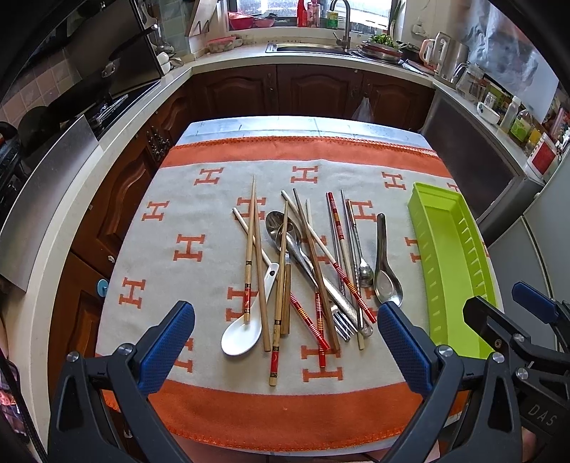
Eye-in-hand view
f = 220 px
camera range to the point at column 181, row 391 = 0.19 m.
shallower of the point at column 325, row 77 and the point at column 451, row 224 = The point at column 451, row 224.
farthest of the point at column 211, row 322 and the point at column 197, row 193 = The point at column 197, row 193.
depth to the point at column 431, row 174 = 0.39 m.
viewer distance to the point at column 281, row 177 = 0.37 m.
